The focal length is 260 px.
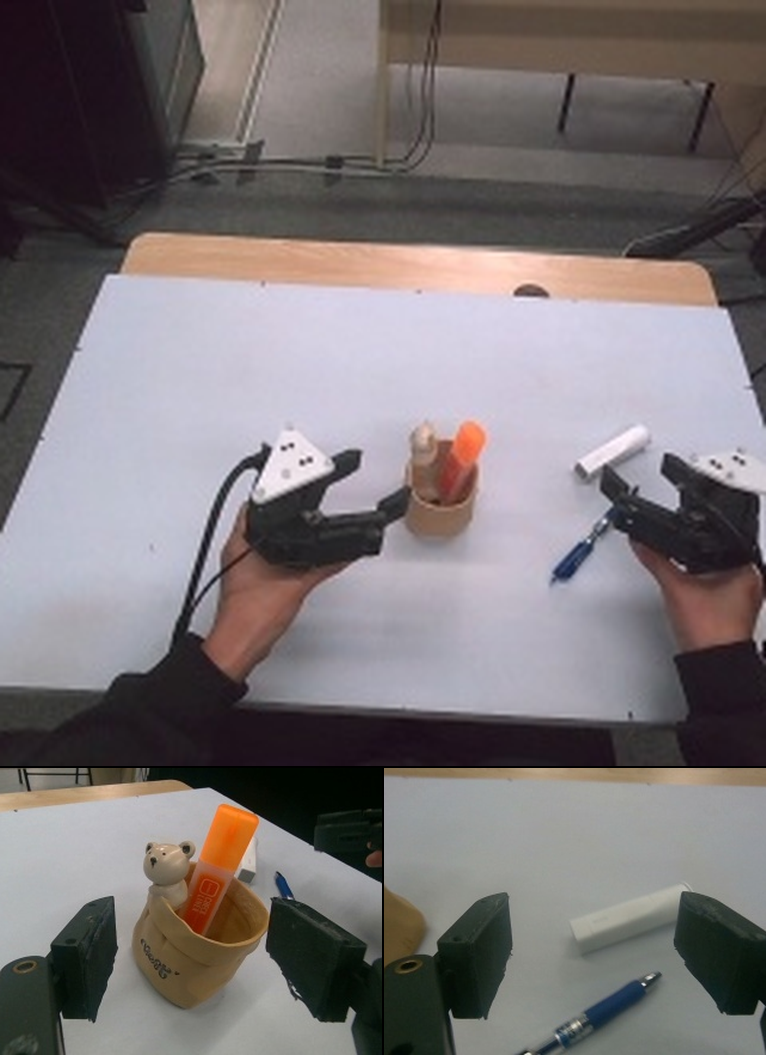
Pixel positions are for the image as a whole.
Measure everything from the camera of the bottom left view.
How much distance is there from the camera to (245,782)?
113.5 cm

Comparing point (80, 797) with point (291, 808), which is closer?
point (80, 797)

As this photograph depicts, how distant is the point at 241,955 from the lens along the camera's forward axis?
154mm

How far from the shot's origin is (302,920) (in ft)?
0.253

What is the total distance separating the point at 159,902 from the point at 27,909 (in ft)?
0.452

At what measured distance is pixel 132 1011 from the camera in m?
0.178

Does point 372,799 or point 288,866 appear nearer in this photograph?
point 288,866

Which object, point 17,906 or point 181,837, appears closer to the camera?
point 17,906

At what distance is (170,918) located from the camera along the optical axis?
5.87 inches

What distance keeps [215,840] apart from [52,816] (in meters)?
0.277

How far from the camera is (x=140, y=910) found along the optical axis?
0.250 m

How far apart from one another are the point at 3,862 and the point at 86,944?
257mm

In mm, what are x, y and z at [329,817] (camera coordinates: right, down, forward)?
(148, -101, 292)

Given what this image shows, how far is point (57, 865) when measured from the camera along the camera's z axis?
26.6cm

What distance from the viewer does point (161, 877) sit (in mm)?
147

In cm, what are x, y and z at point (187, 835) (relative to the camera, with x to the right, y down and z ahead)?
(-0.7, -11.3, 38.9)
